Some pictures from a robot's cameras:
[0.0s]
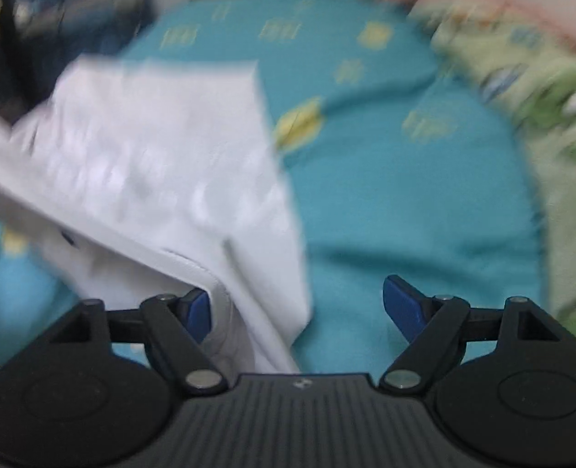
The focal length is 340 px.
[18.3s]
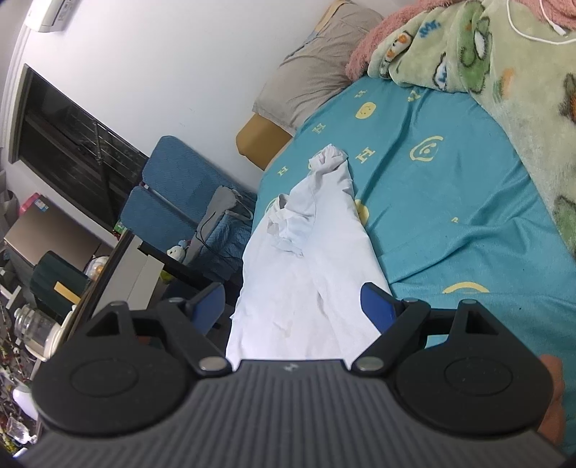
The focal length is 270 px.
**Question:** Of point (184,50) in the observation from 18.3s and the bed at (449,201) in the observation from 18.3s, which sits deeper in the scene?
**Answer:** point (184,50) in the observation from 18.3s

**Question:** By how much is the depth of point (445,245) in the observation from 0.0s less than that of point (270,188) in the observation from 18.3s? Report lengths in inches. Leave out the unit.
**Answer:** 26.7

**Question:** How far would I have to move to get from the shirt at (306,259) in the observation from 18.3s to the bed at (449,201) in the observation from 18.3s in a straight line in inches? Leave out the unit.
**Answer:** 10.5

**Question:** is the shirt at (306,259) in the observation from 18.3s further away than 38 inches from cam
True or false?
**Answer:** false

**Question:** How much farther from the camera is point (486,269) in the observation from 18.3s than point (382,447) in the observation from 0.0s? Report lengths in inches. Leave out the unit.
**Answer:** 7.7

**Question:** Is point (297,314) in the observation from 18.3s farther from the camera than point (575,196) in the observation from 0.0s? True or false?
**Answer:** true

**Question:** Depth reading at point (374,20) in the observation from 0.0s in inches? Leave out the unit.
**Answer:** 26.8

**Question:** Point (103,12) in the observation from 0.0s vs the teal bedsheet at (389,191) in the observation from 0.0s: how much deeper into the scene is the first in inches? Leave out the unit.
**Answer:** 15.7

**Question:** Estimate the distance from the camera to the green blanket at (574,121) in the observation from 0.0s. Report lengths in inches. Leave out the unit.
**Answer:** 12.0

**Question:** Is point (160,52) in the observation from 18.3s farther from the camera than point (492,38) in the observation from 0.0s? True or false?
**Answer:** true

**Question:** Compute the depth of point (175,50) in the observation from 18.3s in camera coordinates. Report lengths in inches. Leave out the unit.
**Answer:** 41.5

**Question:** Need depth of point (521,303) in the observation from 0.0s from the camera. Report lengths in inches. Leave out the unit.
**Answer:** 3.1

